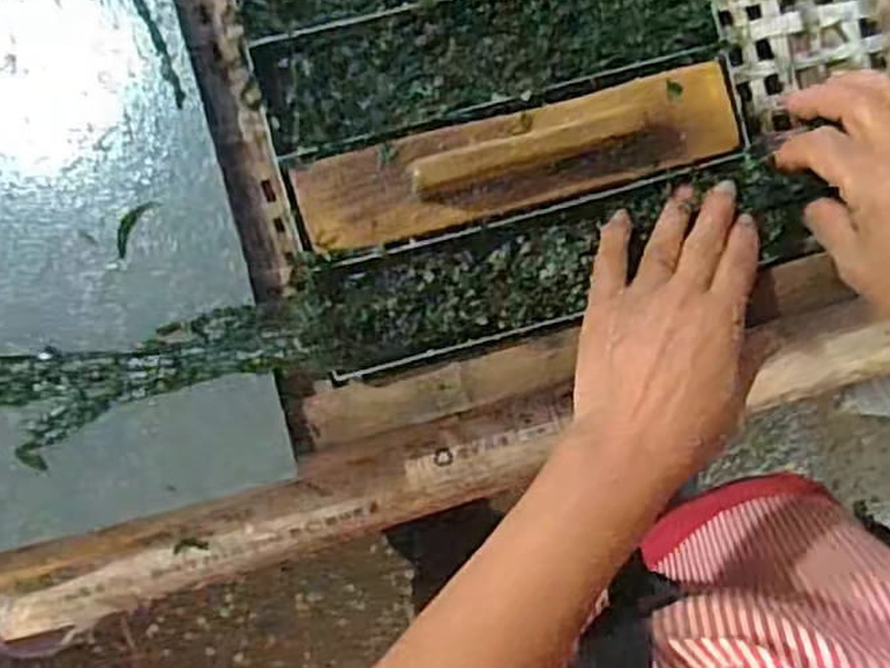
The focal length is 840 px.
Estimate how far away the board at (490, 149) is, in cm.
42.5
